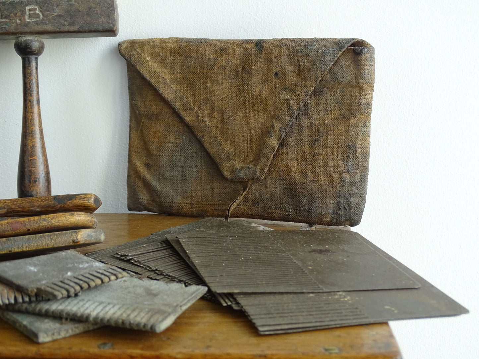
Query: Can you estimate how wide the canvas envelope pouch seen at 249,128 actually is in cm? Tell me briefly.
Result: Something like 20.2 cm.
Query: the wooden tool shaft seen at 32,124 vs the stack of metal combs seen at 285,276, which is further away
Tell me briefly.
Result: The farther one is the wooden tool shaft.
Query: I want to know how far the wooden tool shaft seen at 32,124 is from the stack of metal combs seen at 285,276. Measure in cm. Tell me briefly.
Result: Roughly 26.6 cm.
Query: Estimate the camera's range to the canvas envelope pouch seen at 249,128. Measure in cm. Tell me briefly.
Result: About 55.0 cm.
